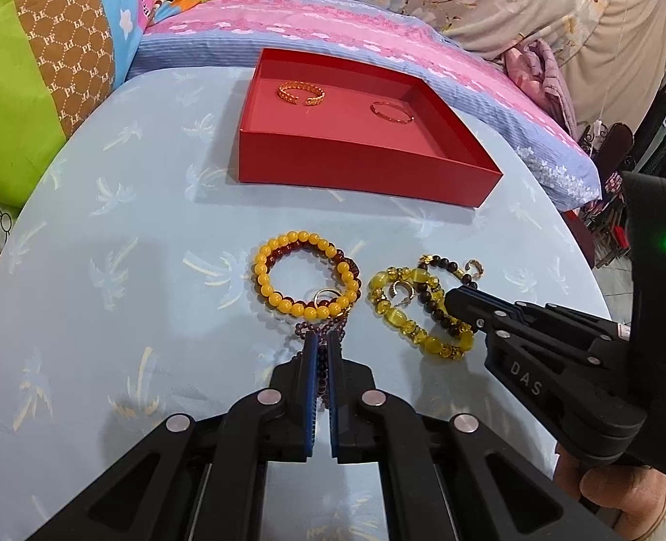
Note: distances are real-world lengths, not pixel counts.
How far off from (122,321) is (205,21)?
0.603 meters

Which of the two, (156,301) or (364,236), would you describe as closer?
(156,301)

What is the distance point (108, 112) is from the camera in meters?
0.242

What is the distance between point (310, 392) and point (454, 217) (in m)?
0.242

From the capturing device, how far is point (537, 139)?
1.738 ft

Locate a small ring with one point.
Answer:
(324, 297)

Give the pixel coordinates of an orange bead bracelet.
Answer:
(305, 275)

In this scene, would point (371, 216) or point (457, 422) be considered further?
point (371, 216)

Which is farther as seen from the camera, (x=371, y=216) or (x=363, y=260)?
(x=371, y=216)

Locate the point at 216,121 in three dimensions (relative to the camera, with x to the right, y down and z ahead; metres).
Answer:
(-0.120, -0.155, 0.264)

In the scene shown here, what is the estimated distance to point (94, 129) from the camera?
22.1 cm

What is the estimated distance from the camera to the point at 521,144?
53.4 cm

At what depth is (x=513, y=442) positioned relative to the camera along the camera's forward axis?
0.157 m

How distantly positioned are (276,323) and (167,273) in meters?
0.077

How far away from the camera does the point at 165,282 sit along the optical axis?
0.537 feet

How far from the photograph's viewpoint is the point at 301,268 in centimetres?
19.5

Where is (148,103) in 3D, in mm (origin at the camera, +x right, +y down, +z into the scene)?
(-221, -201, 265)

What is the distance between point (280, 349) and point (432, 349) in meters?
0.097

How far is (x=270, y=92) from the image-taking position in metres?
0.319
